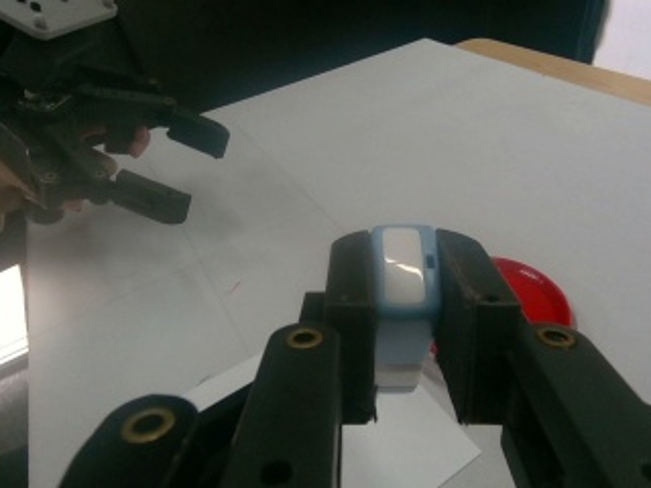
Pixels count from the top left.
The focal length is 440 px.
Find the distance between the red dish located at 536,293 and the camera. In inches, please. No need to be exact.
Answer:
Somewhere near 9 in.
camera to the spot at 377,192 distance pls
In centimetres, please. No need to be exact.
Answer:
33 cm.
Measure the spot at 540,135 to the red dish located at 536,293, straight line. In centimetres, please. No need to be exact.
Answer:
Close to 20 cm.
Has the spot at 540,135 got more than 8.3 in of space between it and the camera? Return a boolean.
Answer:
True
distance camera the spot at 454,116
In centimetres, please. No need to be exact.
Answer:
40 cm or so.
